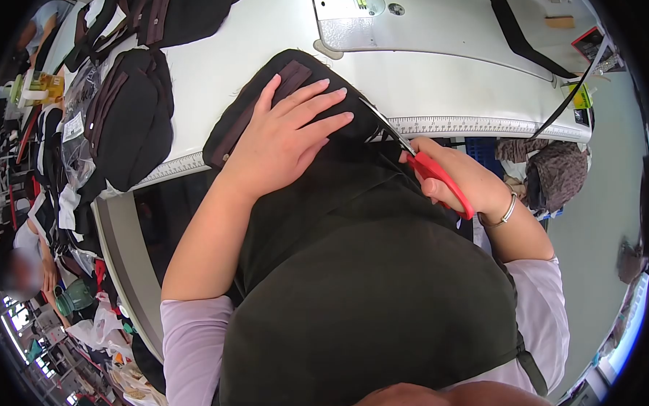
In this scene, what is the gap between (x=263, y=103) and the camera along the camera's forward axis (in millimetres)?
235

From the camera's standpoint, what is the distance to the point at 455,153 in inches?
8.64

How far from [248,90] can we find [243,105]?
2.1cm

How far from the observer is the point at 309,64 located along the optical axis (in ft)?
0.78

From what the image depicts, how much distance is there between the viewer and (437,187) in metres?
0.20

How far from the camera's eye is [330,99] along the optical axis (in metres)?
0.23

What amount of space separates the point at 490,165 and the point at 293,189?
79.8 centimetres

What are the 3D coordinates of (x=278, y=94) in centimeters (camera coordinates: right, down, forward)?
(-5.4, -13.1, 24.2)

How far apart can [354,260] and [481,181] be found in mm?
167

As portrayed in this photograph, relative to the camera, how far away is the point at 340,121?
0.24 m

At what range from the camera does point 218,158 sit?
26.7 cm

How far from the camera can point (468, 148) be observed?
2.806 feet

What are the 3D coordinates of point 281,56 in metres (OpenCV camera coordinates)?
(-0.052, -0.184, 0.234)

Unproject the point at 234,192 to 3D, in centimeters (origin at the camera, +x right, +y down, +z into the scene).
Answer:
(-9.8, -1.2, 23.0)

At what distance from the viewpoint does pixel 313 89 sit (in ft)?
0.76
